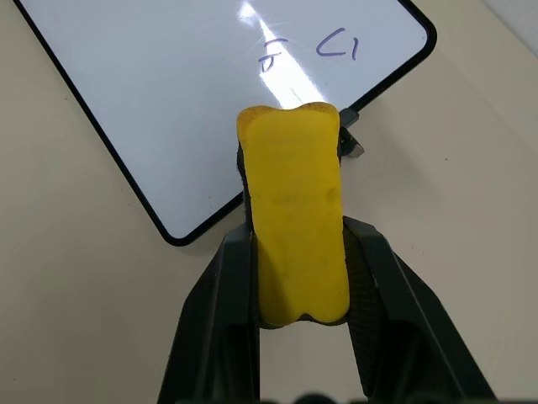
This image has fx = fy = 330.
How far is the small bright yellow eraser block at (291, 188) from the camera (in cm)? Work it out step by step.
Real span ≈ 5.5 cm
Opposite edges: (287, 110), (299, 317)
Span in pixels = √((299 − 287)² + (317 − 110)²) = 207 px
Depth = focal length × real span / span in pixels = 330 × 5.5 / 207 = 8.8 cm
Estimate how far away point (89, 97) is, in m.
0.229
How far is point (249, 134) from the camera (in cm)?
9.2
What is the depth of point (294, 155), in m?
0.089
